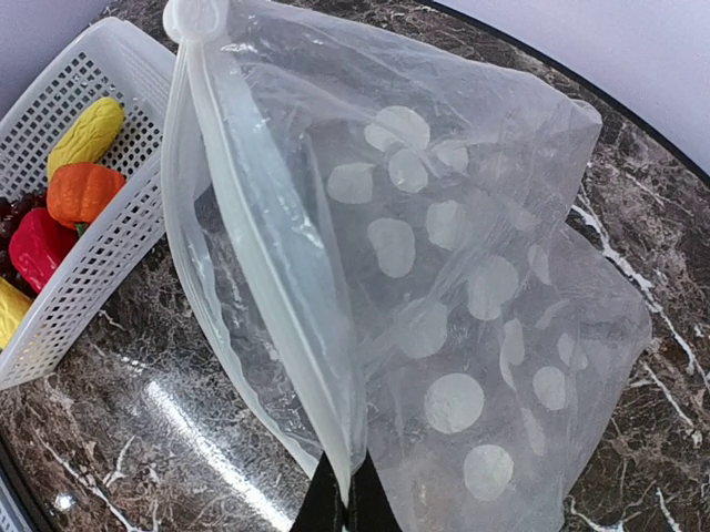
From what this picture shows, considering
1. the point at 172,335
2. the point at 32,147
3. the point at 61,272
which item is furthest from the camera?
the point at 32,147

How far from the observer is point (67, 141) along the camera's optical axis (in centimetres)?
31.6

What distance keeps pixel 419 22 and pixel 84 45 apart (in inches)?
14.32

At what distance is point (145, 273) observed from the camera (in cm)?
31.3

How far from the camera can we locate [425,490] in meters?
0.222

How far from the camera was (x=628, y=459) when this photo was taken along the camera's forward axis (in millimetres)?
212

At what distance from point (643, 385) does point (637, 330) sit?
44 mm

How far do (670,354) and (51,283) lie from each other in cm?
46.9

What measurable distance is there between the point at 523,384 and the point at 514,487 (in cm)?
7.6

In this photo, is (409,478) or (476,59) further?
(476,59)

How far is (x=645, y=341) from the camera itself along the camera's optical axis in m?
0.233

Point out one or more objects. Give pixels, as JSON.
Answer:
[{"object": "zipper strip", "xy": [261, 266]}]

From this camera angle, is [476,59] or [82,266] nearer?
[82,266]

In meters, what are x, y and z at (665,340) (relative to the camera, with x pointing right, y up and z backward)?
(0.261, -0.060, -0.229)

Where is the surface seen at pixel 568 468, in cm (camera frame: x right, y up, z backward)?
(16.4, -14.8, -21.9)

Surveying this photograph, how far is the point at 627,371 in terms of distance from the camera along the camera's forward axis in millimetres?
230

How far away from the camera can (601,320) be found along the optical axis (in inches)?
9.50

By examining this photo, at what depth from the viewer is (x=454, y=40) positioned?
33.0cm
